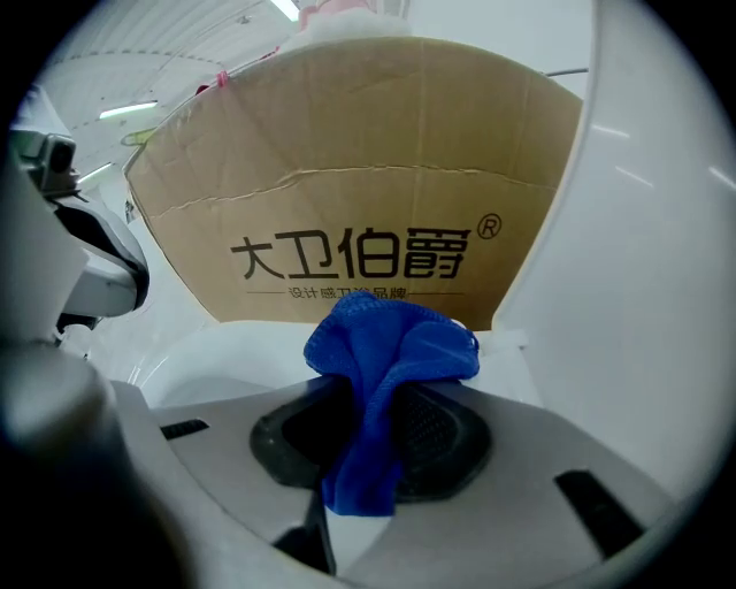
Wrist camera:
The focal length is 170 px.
What's the distance to the point at 342,252 from the camera position, in inches? Return JSON.
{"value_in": 9.0}
More than 2.5 inches between the camera and the point at pixel 220,351? Return JSON.
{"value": true}
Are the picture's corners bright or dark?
The corners are dark, with a rounded black border around the view.
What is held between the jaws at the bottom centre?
It is a crumpled cloth.
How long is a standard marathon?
A standard marathon is about 42.2 kilometres long.
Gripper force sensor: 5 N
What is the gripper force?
5 N.
Pick the nearer of the large brown cardboard box at pixel 358,183 and the crumpled blue cloth at pixel 390,346. Return JSON.
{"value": "crumpled blue cloth"}
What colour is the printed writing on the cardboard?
The printed writing is black.
Estimate how far from the lens the point at 307,372 is. I need it in inches. Return JSON.
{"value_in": 5.4}
